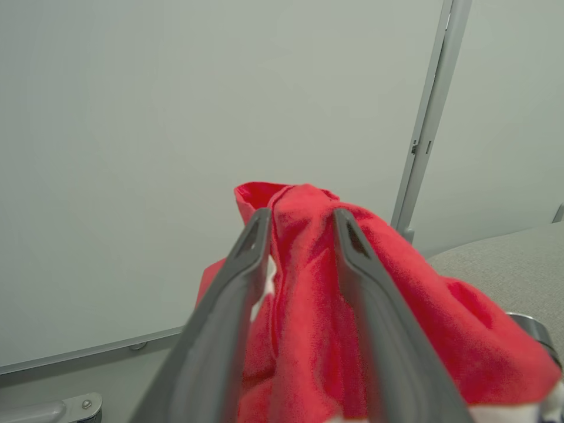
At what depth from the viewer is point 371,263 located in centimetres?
7.9

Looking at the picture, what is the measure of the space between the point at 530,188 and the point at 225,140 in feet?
3.671

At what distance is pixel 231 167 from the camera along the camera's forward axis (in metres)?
0.534

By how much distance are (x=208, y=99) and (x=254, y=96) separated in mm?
79

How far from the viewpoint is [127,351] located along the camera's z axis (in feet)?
2.175

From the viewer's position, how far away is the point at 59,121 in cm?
40.1

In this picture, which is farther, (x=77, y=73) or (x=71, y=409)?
(x=71, y=409)

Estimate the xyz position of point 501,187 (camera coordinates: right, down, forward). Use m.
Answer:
(0.729, -0.079, 0.912)

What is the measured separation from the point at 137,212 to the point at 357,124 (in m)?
0.461

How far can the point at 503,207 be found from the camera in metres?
0.965

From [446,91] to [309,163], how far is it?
0.389m

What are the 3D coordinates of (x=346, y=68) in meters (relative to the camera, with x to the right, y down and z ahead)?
(0.124, -0.276, 0.539)

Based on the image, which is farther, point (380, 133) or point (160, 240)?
point (380, 133)

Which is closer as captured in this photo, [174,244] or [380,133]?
[174,244]

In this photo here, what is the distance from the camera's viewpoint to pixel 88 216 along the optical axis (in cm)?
47.3

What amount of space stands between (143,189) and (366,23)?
0.502 meters

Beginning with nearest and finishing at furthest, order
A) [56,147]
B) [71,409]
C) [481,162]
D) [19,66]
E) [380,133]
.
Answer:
[19,66]
[56,147]
[71,409]
[380,133]
[481,162]

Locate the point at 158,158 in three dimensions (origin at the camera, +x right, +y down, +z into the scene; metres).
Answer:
(-0.202, -0.088, 0.477)

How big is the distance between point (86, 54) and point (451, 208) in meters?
0.936

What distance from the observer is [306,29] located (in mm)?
478

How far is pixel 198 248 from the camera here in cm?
57.9

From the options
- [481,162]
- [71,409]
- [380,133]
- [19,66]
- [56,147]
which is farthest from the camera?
[481,162]

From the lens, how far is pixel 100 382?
594mm
